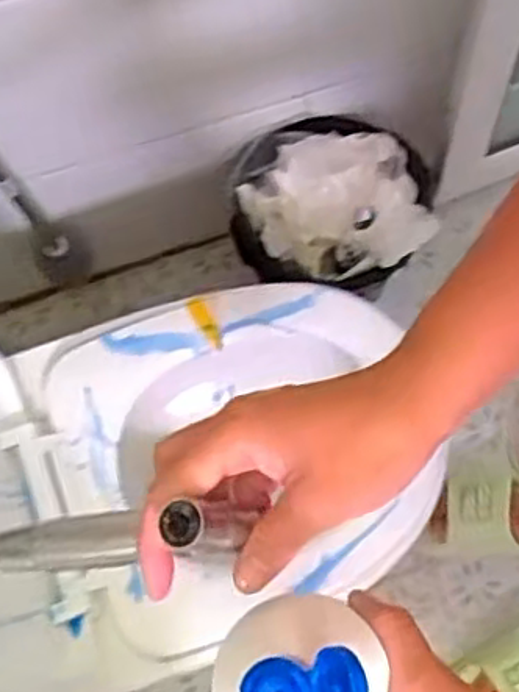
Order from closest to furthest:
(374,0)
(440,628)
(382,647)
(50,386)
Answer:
1. (382,647)
2. (50,386)
3. (374,0)
4. (440,628)

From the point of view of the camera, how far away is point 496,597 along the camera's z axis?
1275 millimetres

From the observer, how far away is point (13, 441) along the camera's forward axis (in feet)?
3.082

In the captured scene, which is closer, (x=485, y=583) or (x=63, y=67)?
(x=63, y=67)

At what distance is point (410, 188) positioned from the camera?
1.226 m

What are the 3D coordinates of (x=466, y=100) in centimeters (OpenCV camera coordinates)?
(27.7, -32.7, 120.3)

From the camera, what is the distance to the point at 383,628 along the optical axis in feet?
1.224

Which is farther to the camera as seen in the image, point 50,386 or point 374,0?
point 374,0

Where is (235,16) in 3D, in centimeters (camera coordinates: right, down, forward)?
(-2.6, -37.7, 105.0)

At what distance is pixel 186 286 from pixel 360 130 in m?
0.388

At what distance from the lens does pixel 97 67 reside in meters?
1.049

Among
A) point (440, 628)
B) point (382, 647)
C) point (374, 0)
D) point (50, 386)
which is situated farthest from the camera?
point (440, 628)

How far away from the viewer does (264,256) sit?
1225 millimetres

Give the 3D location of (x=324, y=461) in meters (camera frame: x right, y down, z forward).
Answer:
(0.026, 0.045, 0.353)

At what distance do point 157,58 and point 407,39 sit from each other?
1.109ft

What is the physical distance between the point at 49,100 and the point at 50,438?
1.308 ft

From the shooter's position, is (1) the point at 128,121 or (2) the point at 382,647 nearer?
(2) the point at 382,647

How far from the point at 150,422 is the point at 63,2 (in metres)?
0.484

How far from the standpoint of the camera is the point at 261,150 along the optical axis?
1272mm

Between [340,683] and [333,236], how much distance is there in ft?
3.177

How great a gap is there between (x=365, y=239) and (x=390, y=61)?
243 mm

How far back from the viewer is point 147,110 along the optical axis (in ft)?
3.781

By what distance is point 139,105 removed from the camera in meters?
1.138
